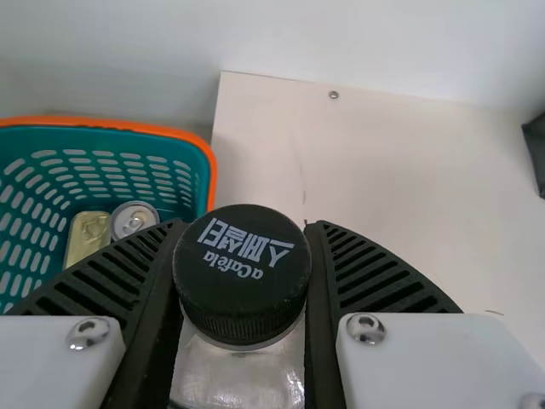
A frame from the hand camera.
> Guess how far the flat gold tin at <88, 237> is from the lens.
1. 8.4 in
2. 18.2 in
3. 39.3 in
2. 18.2 in
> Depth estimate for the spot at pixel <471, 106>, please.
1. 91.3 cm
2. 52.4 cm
2. 52.4 cm
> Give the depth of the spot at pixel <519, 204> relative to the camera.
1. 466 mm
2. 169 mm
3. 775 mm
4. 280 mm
1. 466 mm
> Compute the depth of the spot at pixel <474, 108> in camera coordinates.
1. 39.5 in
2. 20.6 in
2. 20.6 in
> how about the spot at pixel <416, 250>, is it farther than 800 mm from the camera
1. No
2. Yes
1. No
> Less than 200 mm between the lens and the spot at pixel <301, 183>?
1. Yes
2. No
2. No
